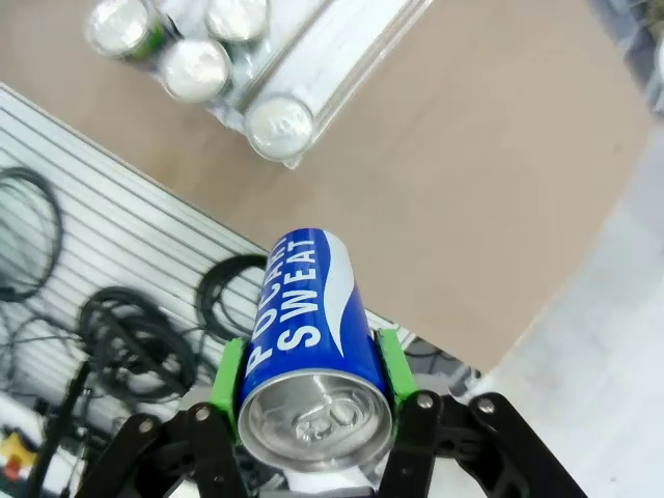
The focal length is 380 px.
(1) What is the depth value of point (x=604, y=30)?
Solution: Somewhere near 41.1 cm.
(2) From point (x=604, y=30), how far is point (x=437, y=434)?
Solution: 66.6 cm or so.
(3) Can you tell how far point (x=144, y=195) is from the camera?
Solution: I'd say 51.8 cm.
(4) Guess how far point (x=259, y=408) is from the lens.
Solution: I'd say 10.9 cm.
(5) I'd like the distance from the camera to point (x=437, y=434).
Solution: 8.7 cm from the camera.
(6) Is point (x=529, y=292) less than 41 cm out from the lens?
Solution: no
